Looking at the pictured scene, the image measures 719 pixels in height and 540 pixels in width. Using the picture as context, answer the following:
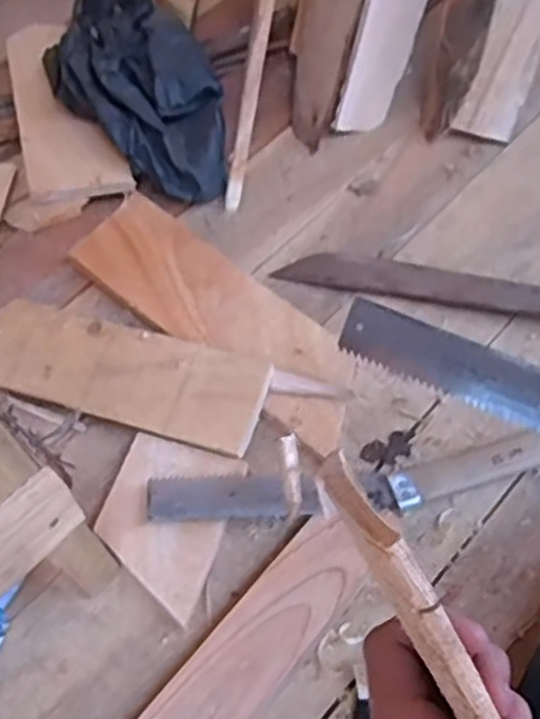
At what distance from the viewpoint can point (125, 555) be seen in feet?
1.865

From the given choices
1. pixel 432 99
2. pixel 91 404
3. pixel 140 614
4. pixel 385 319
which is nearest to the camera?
pixel 385 319

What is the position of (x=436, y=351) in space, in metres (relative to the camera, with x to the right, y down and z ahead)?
(0.099, -0.003, 0.473)

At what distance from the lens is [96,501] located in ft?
1.975

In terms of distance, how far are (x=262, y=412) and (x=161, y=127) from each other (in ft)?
0.931

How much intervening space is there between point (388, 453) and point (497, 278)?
0.680 feet

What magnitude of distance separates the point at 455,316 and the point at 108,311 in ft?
1.019

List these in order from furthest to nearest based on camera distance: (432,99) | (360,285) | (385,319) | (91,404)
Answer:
(432,99), (360,285), (91,404), (385,319)

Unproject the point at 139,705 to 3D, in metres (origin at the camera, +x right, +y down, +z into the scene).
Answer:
(-0.093, 0.247, 0.522)

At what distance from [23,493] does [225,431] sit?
232 mm

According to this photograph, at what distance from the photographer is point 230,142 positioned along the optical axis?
2.544ft

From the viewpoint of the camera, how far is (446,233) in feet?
2.515

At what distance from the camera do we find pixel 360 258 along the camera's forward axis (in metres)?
0.763

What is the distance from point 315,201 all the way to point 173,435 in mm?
301

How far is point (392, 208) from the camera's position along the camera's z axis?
78.8 centimetres

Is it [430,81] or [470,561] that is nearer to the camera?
[470,561]

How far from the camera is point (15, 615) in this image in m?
0.554

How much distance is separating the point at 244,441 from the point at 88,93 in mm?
357

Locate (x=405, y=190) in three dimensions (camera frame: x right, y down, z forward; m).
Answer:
(0.133, -0.161, 0.803)

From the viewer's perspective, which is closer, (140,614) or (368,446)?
(140,614)

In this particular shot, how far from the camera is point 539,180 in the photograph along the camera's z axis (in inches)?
31.92

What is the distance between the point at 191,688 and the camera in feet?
1.643

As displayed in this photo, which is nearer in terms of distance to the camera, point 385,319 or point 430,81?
point 385,319
